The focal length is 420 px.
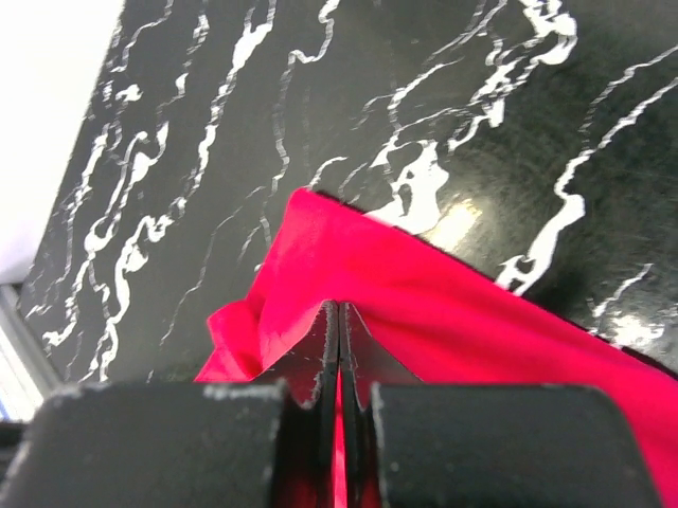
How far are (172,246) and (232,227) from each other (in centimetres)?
5.2

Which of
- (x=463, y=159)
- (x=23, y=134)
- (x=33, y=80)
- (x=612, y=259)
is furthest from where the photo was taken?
(x=23, y=134)

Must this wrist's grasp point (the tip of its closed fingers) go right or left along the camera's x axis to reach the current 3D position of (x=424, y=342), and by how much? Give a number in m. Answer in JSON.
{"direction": "right", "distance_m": 0.036}

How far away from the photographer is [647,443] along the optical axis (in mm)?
138

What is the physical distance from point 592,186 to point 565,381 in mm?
71

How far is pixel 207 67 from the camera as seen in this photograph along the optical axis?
23.5 centimetres

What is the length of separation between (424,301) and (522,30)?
0.111m

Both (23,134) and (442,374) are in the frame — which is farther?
(23,134)

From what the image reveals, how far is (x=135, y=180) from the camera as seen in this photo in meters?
0.272

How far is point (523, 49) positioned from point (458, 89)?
0.089ft

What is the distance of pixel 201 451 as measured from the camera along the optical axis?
31mm

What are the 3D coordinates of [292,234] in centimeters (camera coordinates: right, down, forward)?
(-2.5, -1.2, 20.5)

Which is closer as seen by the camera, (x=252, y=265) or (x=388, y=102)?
(x=388, y=102)

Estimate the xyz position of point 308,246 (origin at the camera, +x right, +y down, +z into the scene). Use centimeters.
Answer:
(-1.7, -0.6, 20.0)

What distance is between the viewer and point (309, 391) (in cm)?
7.3

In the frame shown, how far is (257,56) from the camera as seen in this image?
0.712 feet

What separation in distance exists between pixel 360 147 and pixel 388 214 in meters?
0.034

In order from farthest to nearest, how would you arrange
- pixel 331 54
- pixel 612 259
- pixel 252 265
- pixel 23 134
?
pixel 23 134
pixel 252 265
pixel 331 54
pixel 612 259

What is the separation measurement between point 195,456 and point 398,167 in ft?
0.547

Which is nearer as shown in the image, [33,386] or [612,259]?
[612,259]

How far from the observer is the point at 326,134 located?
0.657 feet

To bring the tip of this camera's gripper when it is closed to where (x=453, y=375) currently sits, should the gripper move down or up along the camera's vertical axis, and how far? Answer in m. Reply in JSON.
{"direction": "down", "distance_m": 0.029}

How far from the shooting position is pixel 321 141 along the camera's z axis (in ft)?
0.662

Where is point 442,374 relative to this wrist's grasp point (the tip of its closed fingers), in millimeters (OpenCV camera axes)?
(43, 29, 24)

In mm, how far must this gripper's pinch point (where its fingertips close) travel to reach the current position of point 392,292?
37

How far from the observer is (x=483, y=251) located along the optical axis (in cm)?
16.9

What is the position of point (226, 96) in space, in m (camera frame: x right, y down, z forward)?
(-0.065, -0.090, 0.229)
